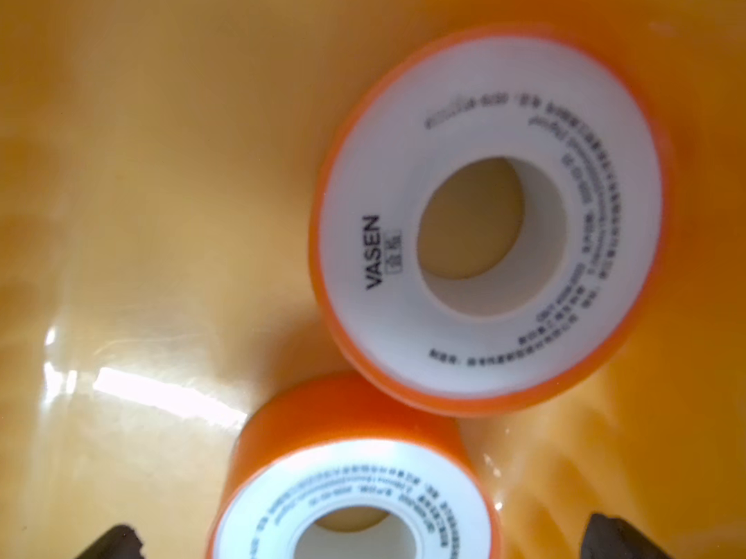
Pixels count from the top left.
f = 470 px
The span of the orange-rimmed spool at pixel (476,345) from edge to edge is 3.0 inches.
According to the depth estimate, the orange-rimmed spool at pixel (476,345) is 4.2 inches from the camera.
